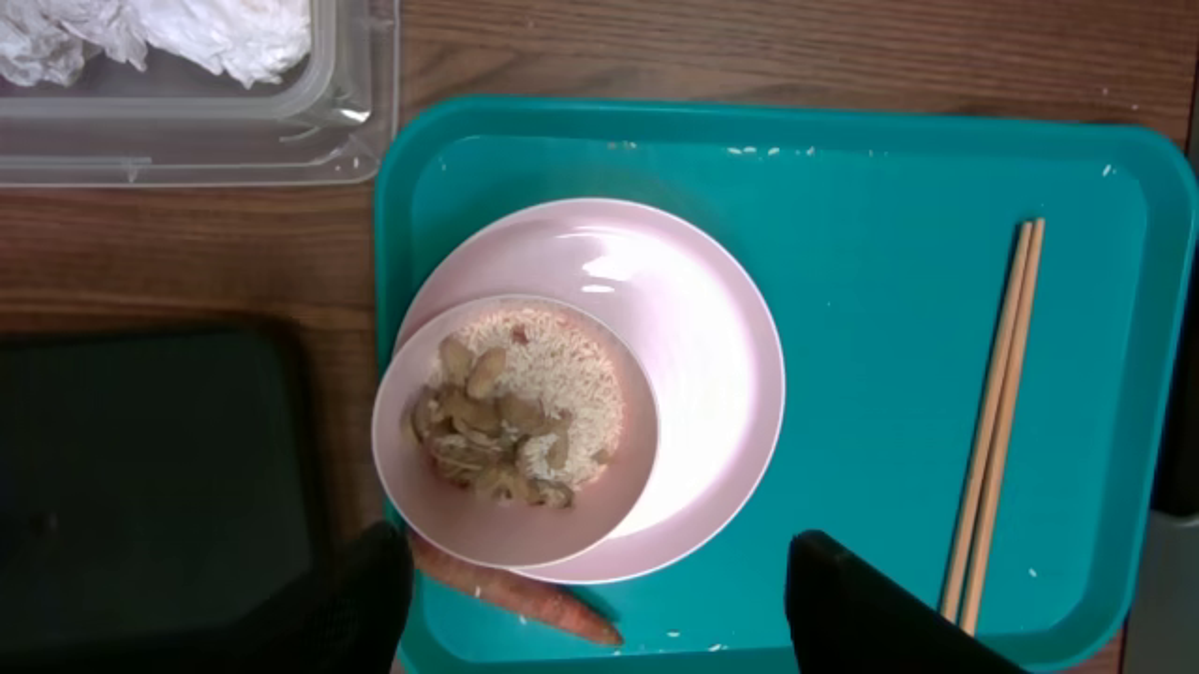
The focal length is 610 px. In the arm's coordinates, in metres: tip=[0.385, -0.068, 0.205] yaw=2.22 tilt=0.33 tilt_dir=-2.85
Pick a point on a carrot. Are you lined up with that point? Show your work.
Carrot: pixel (521, 596)
Going straight down, the gripper lands at: (550, 353)
Gap right in the picture: about -0.014 m
Gap up in the picture: about -0.120 m
Picture right, in the arm's axes = (cos(yaw), sin(yaw)) = (cos(2.22), sin(2.22)) = (-0.605, 0.797)
Picture up, in the arm's axes = (-sin(yaw), cos(yaw)) = (-0.797, -0.605)
Move = gap right * picture right + gap up * picture up = -0.014 * (-0.605, 0.797) + (-0.120) * (-0.797, -0.605) = (0.104, 0.061) m
Goal = tip + move = (0.385, -0.068) + (0.104, 0.061) = (0.489, -0.007) m
Length of the move = sqrt(0.104^2 + 0.061^2) = 0.121 m
Lined up (within 0.02 m)? 0.121 >= 0.02, so no
